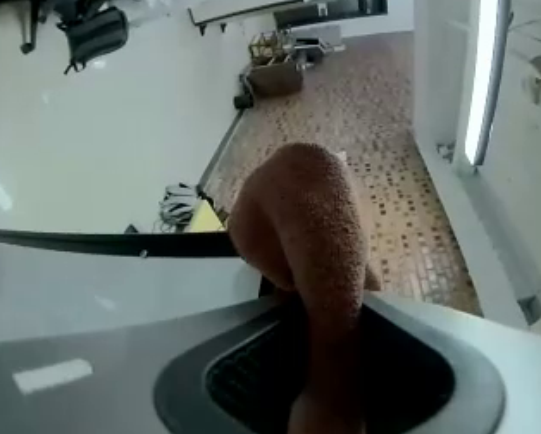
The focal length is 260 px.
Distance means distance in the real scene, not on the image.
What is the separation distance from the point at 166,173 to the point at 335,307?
2.488 meters

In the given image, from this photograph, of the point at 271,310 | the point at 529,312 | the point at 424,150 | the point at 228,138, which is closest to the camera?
the point at 271,310

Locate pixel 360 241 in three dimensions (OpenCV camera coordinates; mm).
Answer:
(33, 10, 93)

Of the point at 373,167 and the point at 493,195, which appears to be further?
the point at 373,167

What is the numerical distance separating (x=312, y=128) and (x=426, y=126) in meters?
1.286

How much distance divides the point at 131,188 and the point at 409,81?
136.31 inches

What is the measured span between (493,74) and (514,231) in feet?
3.843

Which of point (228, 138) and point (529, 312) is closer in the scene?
point (529, 312)

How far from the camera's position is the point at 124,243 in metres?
0.194

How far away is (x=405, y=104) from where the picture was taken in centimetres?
259.7

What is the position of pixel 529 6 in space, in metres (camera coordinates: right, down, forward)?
(1.296, -1.067, 0.638)

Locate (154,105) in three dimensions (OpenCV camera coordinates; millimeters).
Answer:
(-1075, -941, 2202)

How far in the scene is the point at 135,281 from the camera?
17.1cm

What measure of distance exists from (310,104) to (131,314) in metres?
3.479

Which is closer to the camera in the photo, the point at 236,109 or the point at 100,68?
the point at 100,68

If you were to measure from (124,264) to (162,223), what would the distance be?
222.1 centimetres

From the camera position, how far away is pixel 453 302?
128.7 centimetres

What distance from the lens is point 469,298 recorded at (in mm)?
1251

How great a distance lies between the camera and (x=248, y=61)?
4051 mm

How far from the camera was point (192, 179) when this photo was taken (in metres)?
2.692

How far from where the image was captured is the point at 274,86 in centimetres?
358.2

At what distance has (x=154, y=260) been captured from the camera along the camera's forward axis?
176 millimetres

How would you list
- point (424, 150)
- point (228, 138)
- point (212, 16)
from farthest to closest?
point (228, 138), point (212, 16), point (424, 150)
